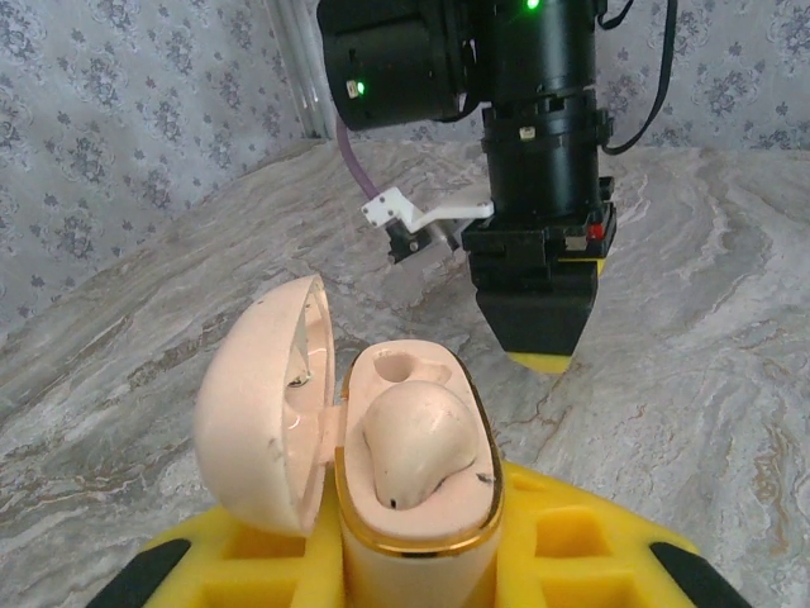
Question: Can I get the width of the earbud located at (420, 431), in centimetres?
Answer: My estimate is 1.4 cm.

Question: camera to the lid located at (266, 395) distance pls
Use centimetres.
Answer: Somewhere near 6.0 cm.

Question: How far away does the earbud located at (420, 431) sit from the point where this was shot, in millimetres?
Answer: That's 61 mm.

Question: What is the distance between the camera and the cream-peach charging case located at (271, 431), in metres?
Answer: Somewhere near 0.058 m.

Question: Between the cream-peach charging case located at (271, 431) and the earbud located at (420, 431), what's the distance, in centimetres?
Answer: I'd say 1.8 cm.

